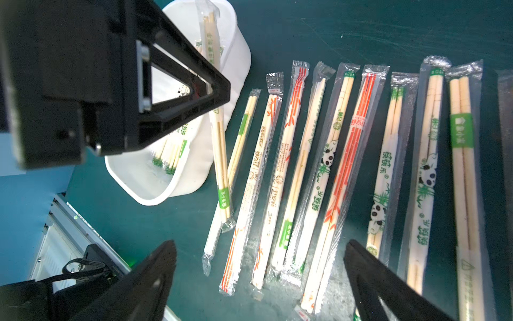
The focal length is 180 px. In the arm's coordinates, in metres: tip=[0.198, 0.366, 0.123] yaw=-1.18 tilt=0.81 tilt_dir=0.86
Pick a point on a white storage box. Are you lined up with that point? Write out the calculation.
White storage box: pixel (141, 178)
Spot straight below the gripper: (301, 228)
Gap right in the image ≈ -0.219 m
Gap up in the image ≈ 0.054 m
Image right, in the arm's axes = (cos(yaw), sin(yaw)) = (cos(-1.18), sin(-1.18)) = (0.381, -0.925)
Image up, in the arm's axes = (-sin(yaw), cos(yaw)) = (0.925, 0.381)
Move = gap right * image right + gap up * image up = -0.219 * (0.381, -0.925) + 0.054 * (0.925, 0.381) = (-0.033, 0.223) m
Goal = tip + move = (0.198, 0.366) + (-0.033, 0.223) = (0.165, 0.589) m
Length of the move = sqrt((-0.033)^2 + 0.223^2) = 0.225 m
Lined up (within 0.02 m)? 0.225 >= 0.02, so no
